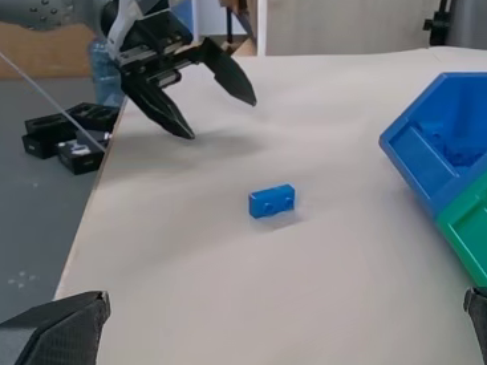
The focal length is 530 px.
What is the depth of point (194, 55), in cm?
45.6
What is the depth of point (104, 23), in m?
0.420
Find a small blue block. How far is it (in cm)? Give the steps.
Pixel: (275, 201)
Edge pixels: (249, 207), (294, 196)
Size in pixels = sqrt((294 - 249)^2 + (207 - 196)^2) = 46 px
True size: about 3.1 cm
Depth = focal length * true size / size in pixels = 530 * 3.1 / 46 = 35.7 cm
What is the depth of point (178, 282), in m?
0.295
